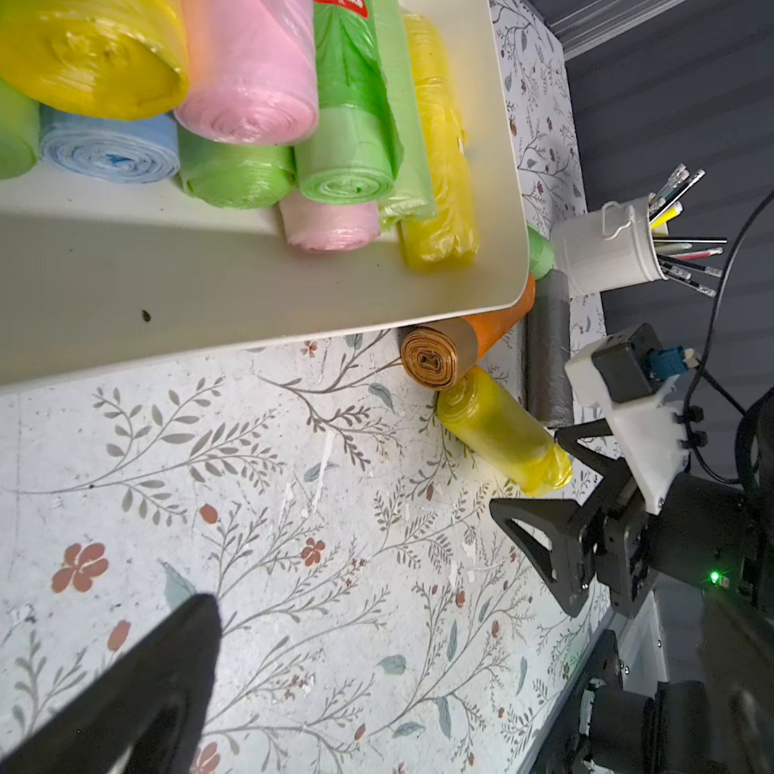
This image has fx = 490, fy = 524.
**Say whether the arm needs to shift left or right to align with the grey roll near x=549, y=349.**
Right.

**I'm teleoperating. How do I nudge the gripper in its own frame to get to the cream storage box near x=65, y=284, in mm?**
Left by 145 millimetres / up by 24 millimetres / forward by 108 millimetres.

**After a 800 millimetres push forward along its pointing axis, is the end effector still shy of the grey roll near x=549, y=349? True or false?**
False.

